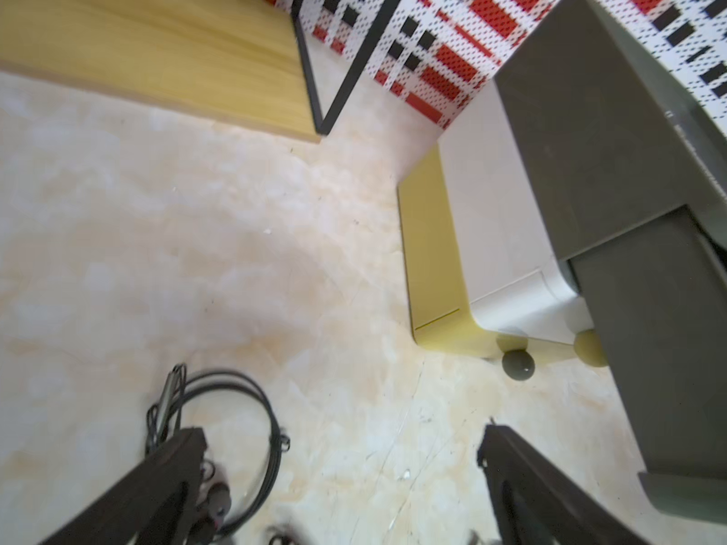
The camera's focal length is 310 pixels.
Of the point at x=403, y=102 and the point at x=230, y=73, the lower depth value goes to the point at x=230, y=73.
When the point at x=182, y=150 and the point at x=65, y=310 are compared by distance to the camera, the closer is the point at x=65, y=310.
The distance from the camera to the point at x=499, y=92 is 26cm.
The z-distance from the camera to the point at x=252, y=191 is 28cm.
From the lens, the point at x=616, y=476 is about 38cm away.
